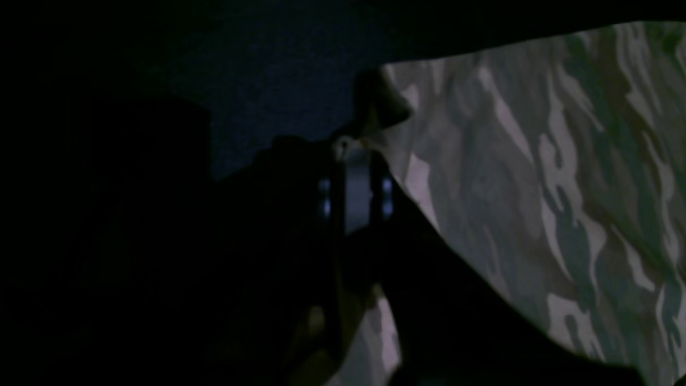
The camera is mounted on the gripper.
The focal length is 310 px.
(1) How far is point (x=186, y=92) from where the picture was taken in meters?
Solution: I'd say 0.128 m.
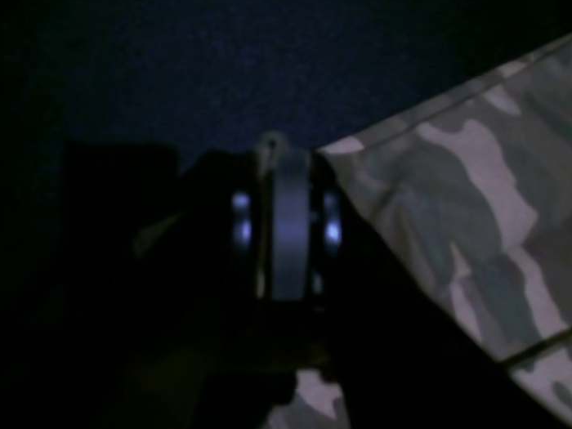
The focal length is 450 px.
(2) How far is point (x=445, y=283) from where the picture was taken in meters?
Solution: I'd say 0.160 m.
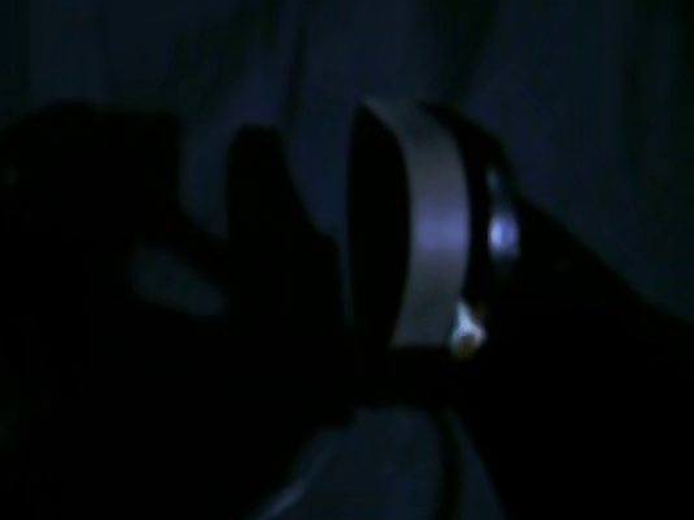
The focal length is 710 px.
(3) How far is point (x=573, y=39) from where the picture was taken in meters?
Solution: I'd say 0.221 m.
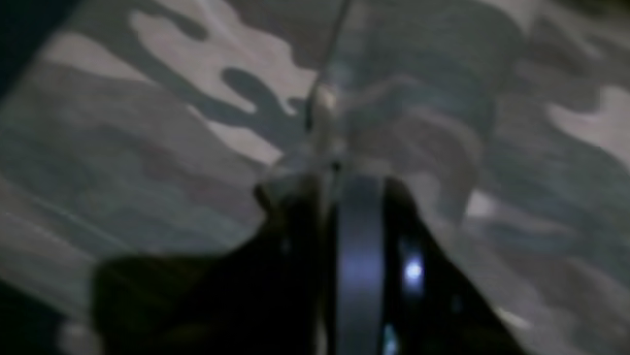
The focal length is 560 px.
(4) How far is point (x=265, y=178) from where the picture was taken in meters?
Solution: I'd say 0.164 m.
